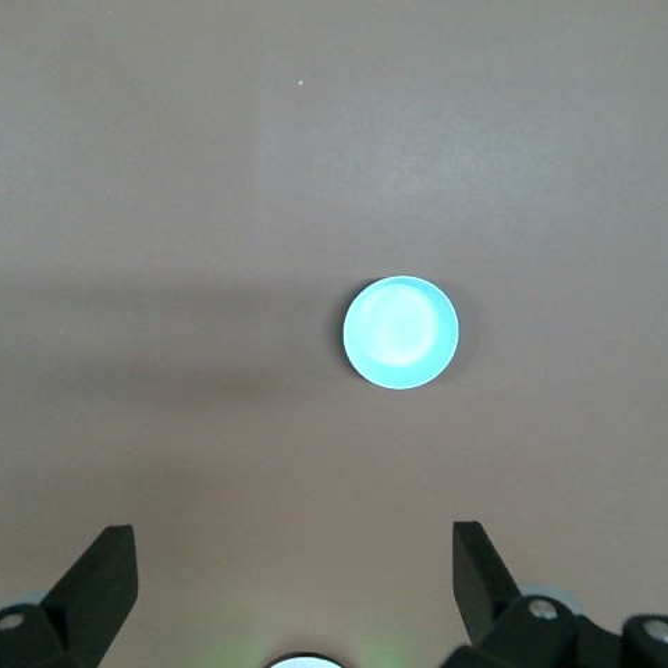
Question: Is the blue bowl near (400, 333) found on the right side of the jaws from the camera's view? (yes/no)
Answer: yes

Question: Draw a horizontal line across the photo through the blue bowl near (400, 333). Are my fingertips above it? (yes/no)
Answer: no

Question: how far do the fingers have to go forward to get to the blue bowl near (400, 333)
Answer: 430 mm

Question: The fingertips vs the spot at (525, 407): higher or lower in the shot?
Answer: lower

